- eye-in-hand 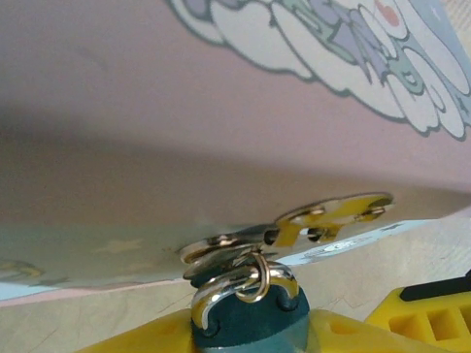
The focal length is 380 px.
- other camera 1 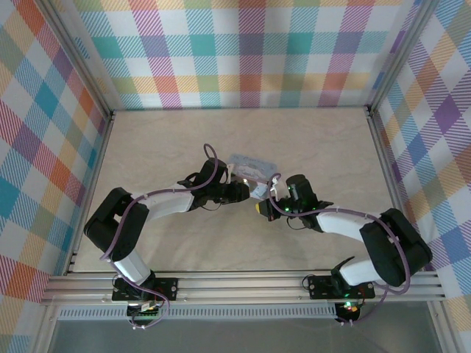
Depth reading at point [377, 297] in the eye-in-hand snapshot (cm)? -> 27.0
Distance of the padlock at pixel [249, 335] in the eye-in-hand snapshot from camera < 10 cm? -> yes
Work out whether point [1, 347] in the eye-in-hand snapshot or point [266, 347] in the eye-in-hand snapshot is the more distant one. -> point [1, 347] in the eye-in-hand snapshot
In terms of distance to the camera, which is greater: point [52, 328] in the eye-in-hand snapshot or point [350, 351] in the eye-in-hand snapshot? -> point [52, 328] in the eye-in-hand snapshot
